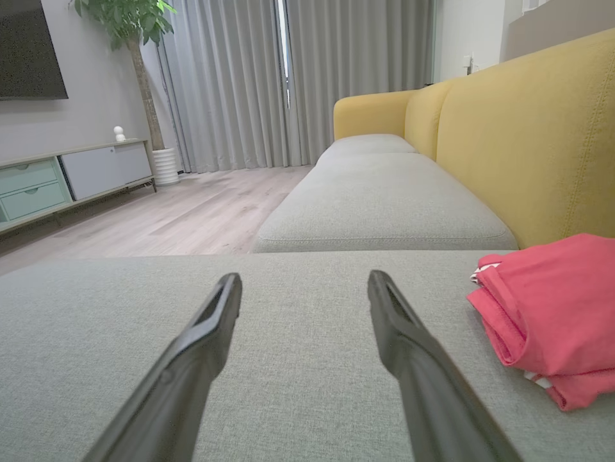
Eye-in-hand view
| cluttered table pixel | Not in this picture |
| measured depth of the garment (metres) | 0.2 |
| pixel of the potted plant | [145, 84] |
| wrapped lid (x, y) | Wrapped lid not found |
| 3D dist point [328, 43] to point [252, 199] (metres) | 2.0 |
